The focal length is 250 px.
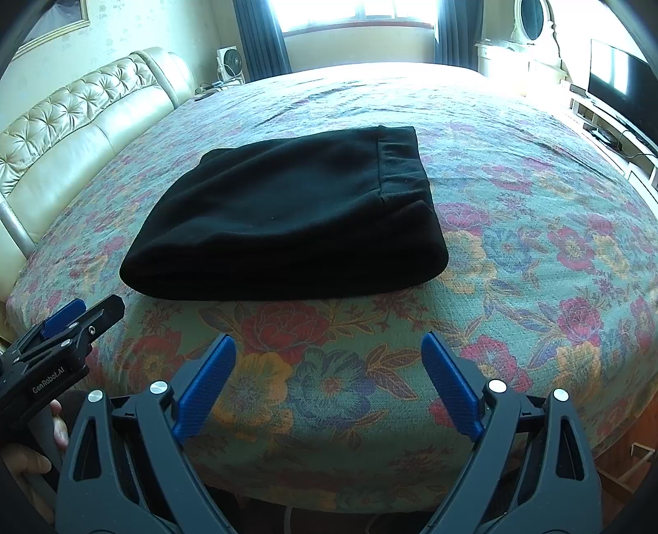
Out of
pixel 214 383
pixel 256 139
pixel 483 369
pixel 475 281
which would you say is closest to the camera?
pixel 214 383

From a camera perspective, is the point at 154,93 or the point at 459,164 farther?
the point at 154,93

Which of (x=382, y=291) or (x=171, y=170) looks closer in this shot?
(x=382, y=291)

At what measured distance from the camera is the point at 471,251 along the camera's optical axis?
0.210 meters

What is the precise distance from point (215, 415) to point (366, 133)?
31.4cm

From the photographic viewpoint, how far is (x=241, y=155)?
0.285 metres

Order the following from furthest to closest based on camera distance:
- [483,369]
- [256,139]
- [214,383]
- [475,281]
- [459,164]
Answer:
[256,139]
[459,164]
[475,281]
[483,369]
[214,383]

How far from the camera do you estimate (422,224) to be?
178 millimetres

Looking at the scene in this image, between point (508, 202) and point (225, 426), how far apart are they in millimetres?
373

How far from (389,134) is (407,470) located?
0.310 meters

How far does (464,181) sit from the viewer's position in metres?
0.283

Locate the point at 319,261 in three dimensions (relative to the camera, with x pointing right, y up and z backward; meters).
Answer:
(-0.008, 0.004, -0.192)

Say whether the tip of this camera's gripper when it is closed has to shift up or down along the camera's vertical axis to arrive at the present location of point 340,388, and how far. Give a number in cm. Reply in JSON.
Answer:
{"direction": "down", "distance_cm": 4.5}

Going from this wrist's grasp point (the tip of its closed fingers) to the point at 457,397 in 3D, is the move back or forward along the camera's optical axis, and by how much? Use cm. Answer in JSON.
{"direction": "back", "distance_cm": 5.4}

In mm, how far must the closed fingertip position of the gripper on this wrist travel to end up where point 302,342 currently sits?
60

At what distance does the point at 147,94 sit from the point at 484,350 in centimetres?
184.8

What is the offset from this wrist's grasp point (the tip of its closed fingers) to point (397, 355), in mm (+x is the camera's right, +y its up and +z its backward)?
(46, -25, -36)

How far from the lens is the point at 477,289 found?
18.5cm

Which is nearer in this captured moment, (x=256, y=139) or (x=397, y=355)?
(x=397, y=355)

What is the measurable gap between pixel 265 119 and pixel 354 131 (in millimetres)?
416

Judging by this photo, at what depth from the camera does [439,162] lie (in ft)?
1.042

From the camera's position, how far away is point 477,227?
0.229 meters

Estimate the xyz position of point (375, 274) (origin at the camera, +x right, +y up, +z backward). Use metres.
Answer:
(0.035, -0.006, -0.194)

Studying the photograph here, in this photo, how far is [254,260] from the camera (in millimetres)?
188

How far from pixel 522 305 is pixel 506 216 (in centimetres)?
12.1

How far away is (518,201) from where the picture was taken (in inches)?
9.78

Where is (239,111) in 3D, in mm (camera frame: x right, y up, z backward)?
(-310, 532, -702)
